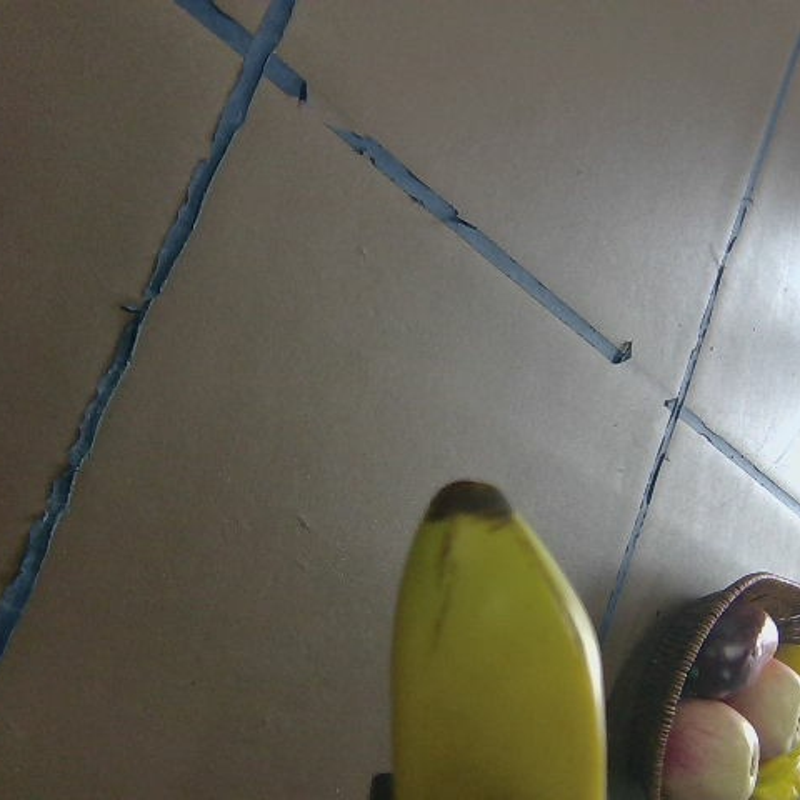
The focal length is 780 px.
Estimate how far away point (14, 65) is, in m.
0.249
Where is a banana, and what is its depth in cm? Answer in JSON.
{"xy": [499, 692], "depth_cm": 13.6}
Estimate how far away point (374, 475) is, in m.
0.365
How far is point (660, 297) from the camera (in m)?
0.505
